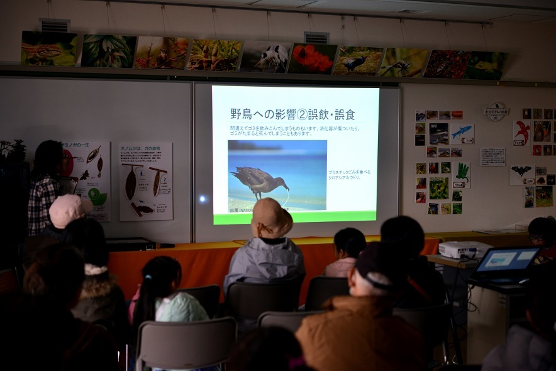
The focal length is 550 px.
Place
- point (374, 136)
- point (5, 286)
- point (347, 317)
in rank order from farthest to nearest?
point (374, 136) → point (5, 286) → point (347, 317)

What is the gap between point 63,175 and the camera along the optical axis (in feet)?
16.1

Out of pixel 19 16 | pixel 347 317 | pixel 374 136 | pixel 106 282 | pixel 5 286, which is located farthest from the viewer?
pixel 374 136

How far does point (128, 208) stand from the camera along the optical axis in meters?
5.04

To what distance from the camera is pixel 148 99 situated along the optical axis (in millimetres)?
5066

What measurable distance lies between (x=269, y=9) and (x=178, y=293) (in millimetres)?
3510

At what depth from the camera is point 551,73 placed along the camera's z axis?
629 centimetres

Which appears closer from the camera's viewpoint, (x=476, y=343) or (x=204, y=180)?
(x=476, y=343)

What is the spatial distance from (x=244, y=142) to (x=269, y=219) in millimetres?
1994

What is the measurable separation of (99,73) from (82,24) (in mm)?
439

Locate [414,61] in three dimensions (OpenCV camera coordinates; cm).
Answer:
(141, -127, 566)

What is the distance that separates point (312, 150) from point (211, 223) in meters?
1.23

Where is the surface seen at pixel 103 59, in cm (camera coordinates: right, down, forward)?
(-154, -111, 484)

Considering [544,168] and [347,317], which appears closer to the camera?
[347,317]

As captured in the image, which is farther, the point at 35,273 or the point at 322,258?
the point at 322,258

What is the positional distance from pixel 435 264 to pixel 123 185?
2902 millimetres

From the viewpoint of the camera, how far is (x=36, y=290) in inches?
65.3

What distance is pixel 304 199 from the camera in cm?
550

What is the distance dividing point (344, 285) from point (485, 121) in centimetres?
362

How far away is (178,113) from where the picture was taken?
514cm

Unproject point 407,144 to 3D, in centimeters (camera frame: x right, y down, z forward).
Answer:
(136, -43, 580)

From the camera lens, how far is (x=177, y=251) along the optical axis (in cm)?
483

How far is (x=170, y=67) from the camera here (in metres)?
5.03
